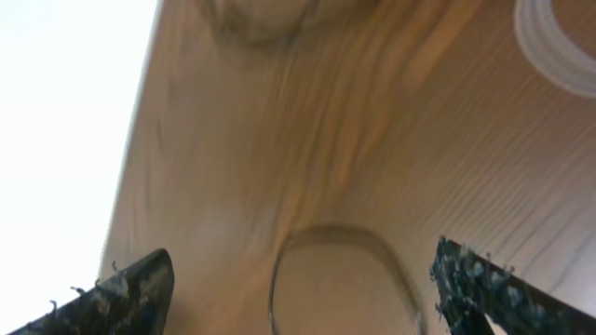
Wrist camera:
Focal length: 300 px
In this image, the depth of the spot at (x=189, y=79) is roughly 398 millimeters.
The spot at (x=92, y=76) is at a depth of 422 millimeters.
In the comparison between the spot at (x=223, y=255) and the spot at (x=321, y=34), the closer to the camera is the spot at (x=321, y=34).
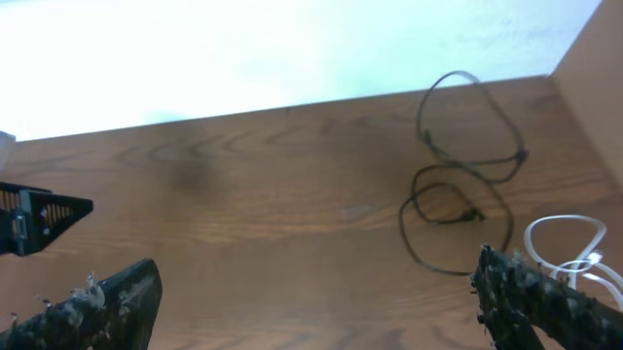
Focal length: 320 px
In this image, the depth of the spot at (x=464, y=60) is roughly 720 millimeters.
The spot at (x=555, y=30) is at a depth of 664 millimeters.
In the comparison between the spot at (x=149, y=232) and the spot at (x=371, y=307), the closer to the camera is the spot at (x=371, y=307).
